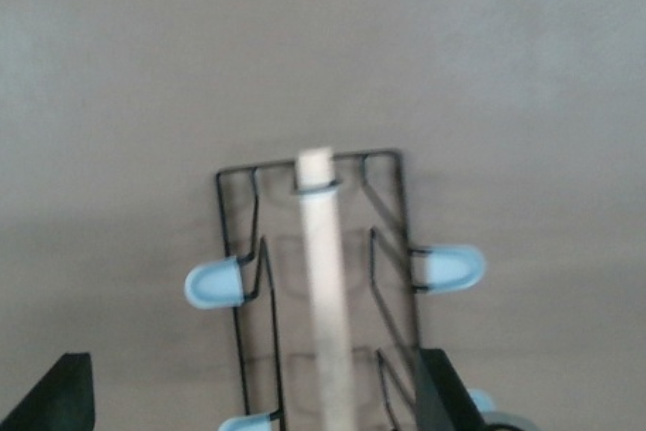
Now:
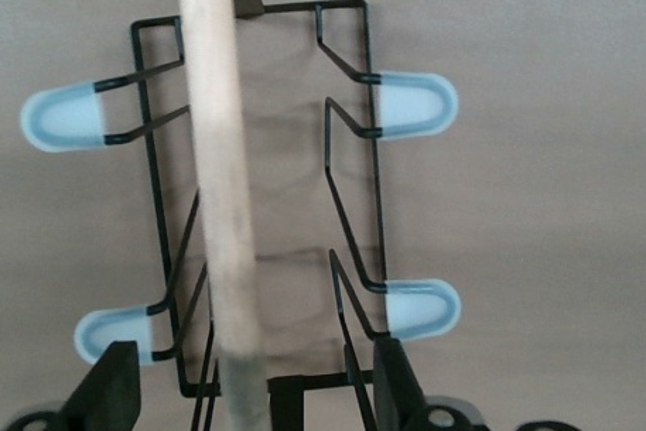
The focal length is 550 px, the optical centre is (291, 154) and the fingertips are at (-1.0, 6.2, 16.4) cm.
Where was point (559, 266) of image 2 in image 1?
[567, 357]
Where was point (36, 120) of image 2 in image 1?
[194, 286]
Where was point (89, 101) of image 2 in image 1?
[230, 270]
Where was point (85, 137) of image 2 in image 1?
[228, 296]
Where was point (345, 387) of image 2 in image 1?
out of view
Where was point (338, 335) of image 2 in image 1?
[385, 422]
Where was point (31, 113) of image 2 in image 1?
[191, 281]
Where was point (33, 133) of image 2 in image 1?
[192, 294]
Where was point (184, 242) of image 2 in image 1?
[256, 345]
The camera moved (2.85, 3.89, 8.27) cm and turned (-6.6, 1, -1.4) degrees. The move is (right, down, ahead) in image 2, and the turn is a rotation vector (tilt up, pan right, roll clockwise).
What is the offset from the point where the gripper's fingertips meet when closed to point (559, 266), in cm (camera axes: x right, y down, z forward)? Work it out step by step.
Match in image 1: (567, 357)
Lens distortion: small, but there's too little parallax to triangulate reliably
Depth ≈ 33.1 cm
Right of the camera ≈ 16.3 cm
Down from the camera ≈ 6.8 cm
From the fingertips = (right, down, depth) − fingertips = (16.3, 6.8, 33.1) − (-1.0, 6.2, 16.4) = (17.3, 0.6, 16.7) cm
Is that point where the fingertips would close? no
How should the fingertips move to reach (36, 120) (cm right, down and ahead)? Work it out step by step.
Match in image 1: (194, 286)
Lens distortion: small
With the camera's turn undone = (194, 286) rotated by (6.6, -1, 1.4) degrees = (184, 218)
Shift in x = 184 − 36 = 148 px
Pixels from centre = 184 − 291 = -107 px
Depth = (focal length × move right − pixels from centre × move ahead) / shift = (550 × 2.85 − (-107) × 8.27) / 148 = (1567.5 − (-884.89)) / 148 = 2452.39 / 148 = 16.6 cm
Right of the camera = (x − centre x) × depth / focal length = (36 − 291) × 16.6 / 550 = -7.7 cm
Down from the camera = (y − centre y) × depth / focal length = (120 − 154) × 16.6 / 550 = -1.0 cm
From the fingertips = (right, down, depth) − fingertips = (-7.7, -1.0, 16.6) − (-1.0, 6.2, 16.4) = (-6.7, -7.2, 0.2) cm
Is that point where the fingertips would close? no
